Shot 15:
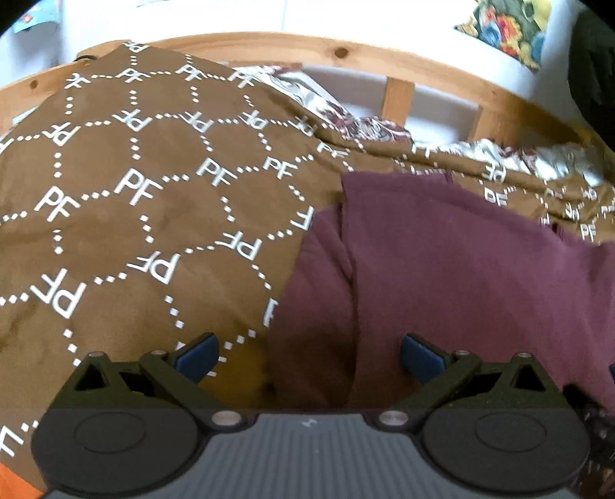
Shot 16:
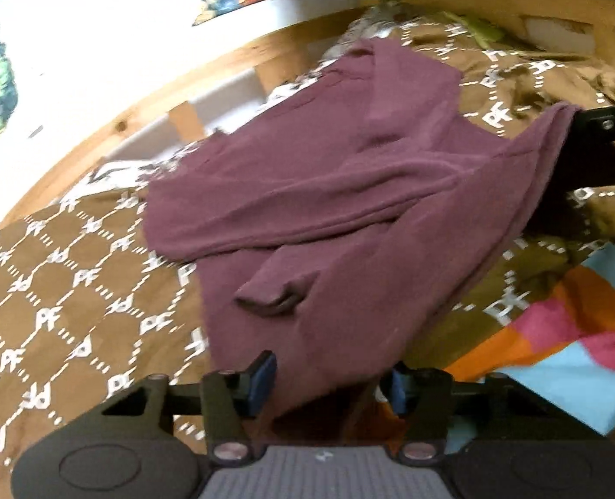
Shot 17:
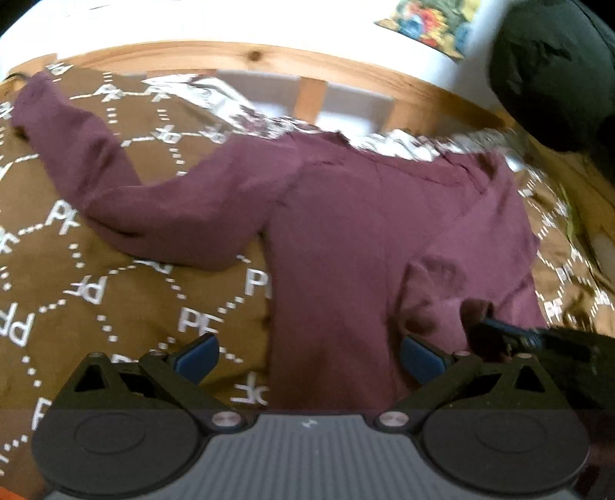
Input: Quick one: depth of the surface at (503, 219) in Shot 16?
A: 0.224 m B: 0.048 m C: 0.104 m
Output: C: 0.104 m
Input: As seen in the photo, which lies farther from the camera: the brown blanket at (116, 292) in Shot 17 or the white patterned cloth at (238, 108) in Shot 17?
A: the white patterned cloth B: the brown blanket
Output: A: the white patterned cloth
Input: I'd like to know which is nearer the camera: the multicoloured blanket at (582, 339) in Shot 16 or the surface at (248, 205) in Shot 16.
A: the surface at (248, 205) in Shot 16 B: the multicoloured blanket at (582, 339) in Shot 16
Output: B: the multicoloured blanket at (582, 339) in Shot 16
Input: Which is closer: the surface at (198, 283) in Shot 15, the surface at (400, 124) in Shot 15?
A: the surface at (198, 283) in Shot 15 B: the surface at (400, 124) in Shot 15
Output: A: the surface at (198, 283) in Shot 15
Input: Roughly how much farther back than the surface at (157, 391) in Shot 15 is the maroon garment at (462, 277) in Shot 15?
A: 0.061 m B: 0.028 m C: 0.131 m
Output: C: 0.131 m
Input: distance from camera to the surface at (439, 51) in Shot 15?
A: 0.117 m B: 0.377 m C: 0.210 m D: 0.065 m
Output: B: 0.377 m
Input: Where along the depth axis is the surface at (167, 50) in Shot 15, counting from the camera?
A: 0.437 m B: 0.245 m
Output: B: 0.245 m
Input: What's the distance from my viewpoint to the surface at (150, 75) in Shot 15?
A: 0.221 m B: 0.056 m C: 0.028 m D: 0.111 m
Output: A: 0.221 m
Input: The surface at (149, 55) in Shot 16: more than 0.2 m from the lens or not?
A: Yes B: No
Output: A: Yes
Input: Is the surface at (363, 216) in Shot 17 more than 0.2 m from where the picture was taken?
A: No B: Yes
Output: B: Yes
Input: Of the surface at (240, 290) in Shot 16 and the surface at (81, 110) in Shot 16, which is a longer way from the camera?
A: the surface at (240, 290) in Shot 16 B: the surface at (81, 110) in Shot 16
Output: B: the surface at (81, 110) in Shot 16
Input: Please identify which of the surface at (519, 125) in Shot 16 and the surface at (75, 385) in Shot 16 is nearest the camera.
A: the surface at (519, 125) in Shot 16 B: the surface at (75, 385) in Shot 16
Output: B: the surface at (75, 385) in Shot 16
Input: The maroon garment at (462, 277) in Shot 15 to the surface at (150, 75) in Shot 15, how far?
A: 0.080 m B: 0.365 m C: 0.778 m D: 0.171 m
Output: B: 0.365 m
